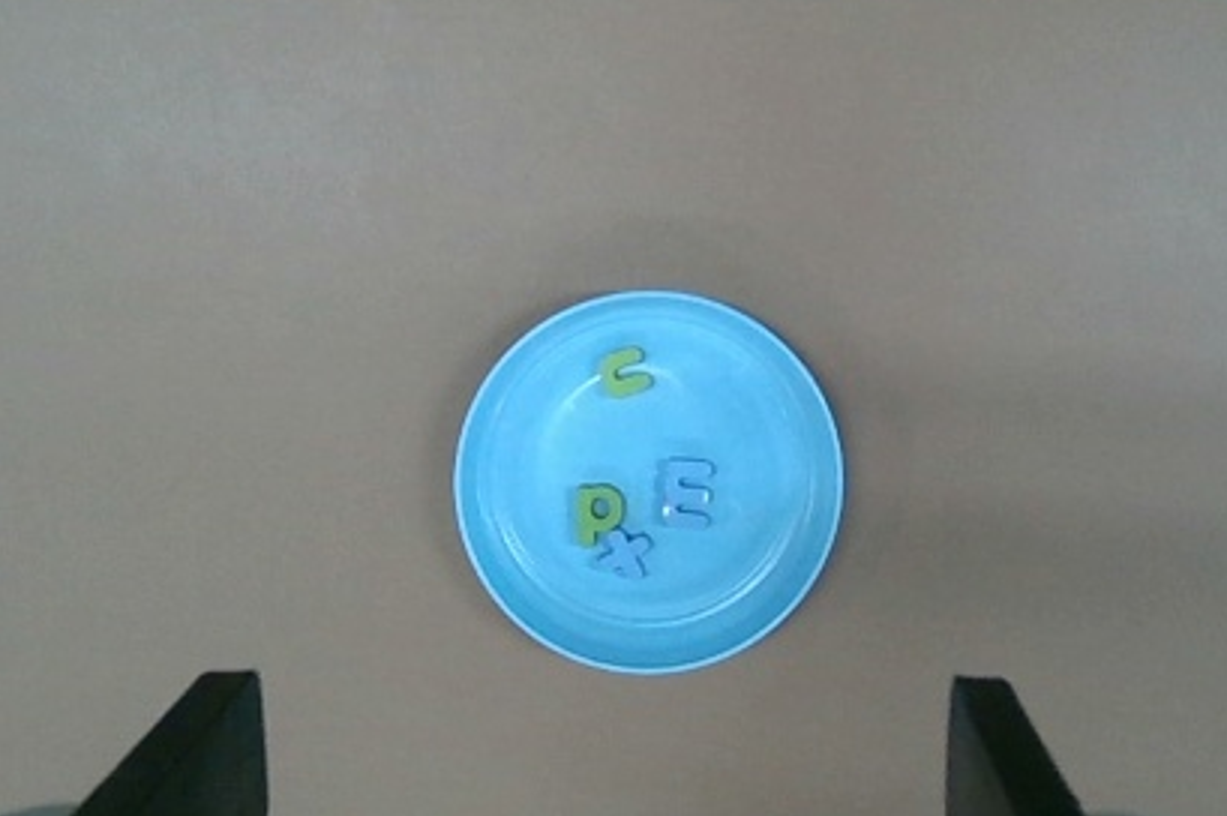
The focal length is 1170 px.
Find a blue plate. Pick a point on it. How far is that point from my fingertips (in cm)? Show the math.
Where the fingertips would meet: pixel (605, 743), depth ≈ 16.4 cm
Blue plate: pixel (646, 454), depth ≈ 61.7 cm
Ahead = object depth - fingertip depth = 61.7 - 16.4 = 45.3 cm
Right of the fingertips ≈ -0.7 cm
Down from the fingertips ≈ 1.7 cm
Total distance = √(ahead² + right² + down²) = √(45.3² + (-0.7)² + 1.7²) = 45.3 cm
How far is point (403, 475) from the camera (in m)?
0.616
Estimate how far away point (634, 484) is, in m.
0.617
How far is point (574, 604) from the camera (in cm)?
61.6
